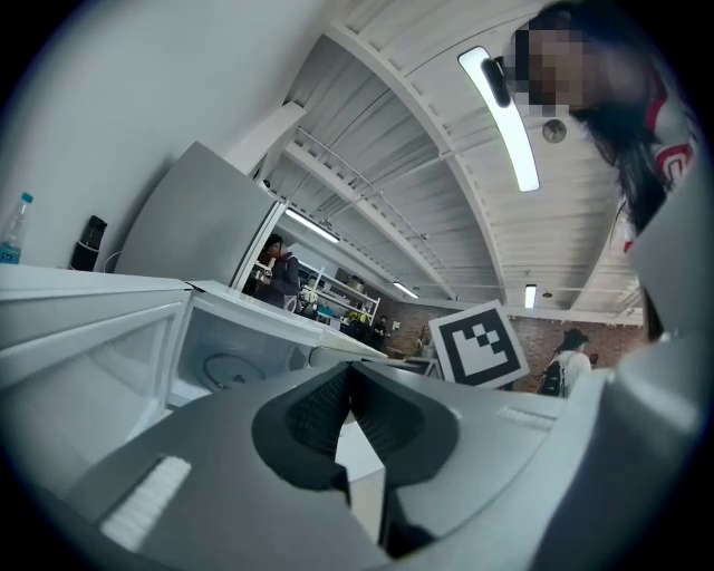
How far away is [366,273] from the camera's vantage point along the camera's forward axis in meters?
4.129

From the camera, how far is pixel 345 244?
3919 mm

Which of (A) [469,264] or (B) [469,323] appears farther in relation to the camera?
(A) [469,264]

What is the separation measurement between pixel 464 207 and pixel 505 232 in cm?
71.6

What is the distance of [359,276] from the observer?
4.097m

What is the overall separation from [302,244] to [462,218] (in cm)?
336.3

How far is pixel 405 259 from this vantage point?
12.045ft

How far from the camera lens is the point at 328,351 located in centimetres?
14.3

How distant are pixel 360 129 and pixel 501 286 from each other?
344.7 cm

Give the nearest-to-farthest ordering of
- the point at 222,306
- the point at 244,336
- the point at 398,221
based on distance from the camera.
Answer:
the point at 222,306
the point at 244,336
the point at 398,221

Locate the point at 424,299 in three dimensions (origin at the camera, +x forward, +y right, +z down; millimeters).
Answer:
(4067, 1743, 375)

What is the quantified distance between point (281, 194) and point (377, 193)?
6.566 ft

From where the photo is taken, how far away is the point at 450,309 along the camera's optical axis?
3848 millimetres

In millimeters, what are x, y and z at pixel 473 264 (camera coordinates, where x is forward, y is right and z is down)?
(2793, 2229, -374)

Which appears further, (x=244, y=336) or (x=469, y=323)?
(x=244, y=336)

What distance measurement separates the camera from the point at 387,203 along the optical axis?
2.320 m

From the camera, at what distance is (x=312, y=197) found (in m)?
2.826

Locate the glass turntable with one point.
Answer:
(224, 369)
